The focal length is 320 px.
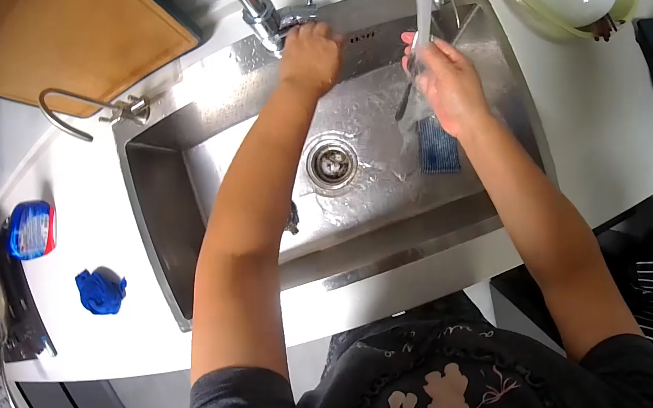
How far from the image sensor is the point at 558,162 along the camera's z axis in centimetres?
43.5

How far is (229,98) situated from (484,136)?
18.00 inches

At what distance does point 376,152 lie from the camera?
0.678 meters

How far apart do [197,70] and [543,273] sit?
73.9cm

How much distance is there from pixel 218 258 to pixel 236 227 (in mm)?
30

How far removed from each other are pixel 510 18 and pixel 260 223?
0.515 meters

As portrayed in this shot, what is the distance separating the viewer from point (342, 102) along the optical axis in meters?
0.677

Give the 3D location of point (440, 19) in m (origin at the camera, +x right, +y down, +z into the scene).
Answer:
(0.244, -0.427, 0.615)

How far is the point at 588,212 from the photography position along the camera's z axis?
0.436m

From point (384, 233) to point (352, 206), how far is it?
89 mm

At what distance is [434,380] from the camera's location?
273mm

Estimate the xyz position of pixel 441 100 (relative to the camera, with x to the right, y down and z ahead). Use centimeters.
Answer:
(12.2, -11.4, 32.1)

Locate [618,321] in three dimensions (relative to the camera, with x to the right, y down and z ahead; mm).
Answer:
(249, 105, 178)

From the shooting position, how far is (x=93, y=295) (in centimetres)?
51.1

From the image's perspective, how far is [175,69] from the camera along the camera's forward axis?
1.650 feet

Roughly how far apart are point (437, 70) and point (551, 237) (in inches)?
8.34

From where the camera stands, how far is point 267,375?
0.645 feet

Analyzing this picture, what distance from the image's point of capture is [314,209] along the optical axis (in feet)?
2.316
